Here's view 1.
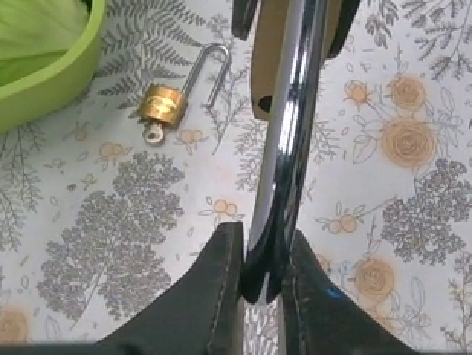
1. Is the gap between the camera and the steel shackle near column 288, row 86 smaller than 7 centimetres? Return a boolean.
false
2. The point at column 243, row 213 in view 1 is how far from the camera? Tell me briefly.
Its depth is about 42.7 centimetres.
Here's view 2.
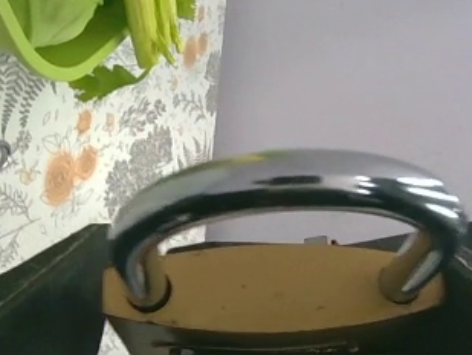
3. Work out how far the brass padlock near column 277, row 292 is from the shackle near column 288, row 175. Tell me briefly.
Around 4.6 centimetres.
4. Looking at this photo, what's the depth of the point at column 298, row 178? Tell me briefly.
I'd say 7.7 centimetres.
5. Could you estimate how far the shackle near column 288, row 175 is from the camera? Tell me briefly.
That's 7.7 centimetres.
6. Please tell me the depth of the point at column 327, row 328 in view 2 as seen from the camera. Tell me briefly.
About 11.3 centimetres from the camera.
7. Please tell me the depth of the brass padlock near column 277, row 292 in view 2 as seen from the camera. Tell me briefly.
11.7 centimetres, roughly.
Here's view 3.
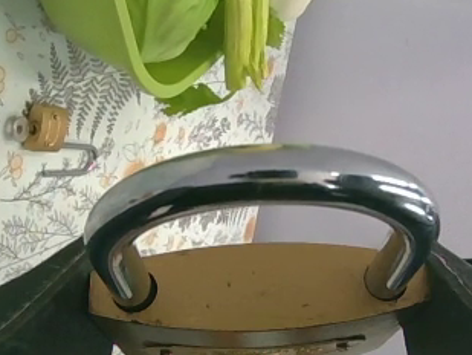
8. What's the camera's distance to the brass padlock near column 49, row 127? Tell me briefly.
It's roughly 38.6 centimetres from the lens.
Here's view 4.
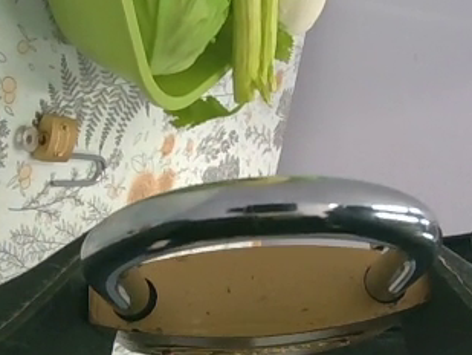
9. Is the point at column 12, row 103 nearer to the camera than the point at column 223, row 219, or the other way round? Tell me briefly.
The point at column 223, row 219.
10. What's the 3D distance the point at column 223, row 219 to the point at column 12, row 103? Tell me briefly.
The distance is about 31.0 centimetres.
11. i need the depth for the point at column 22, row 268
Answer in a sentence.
The camera is 40.8 centimetres from the point at column 22, row 268.
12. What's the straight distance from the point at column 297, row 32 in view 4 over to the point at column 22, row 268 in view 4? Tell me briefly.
It's about 25.6 centimetres.
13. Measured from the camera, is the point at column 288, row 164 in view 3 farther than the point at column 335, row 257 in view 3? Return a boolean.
false
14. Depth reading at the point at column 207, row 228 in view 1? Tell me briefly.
42.5 centimetres.
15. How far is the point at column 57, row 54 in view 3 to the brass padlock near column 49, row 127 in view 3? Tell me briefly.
Just about 4.9 centimetres.
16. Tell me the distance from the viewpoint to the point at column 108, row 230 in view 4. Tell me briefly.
9.8 centimetres, roughly.
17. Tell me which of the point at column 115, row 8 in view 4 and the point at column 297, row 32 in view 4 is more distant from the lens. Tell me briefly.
The point at column 297, row 32 in view 4.
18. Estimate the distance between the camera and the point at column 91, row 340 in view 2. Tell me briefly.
Roughly 13.3 centimetres from the viewpoint.
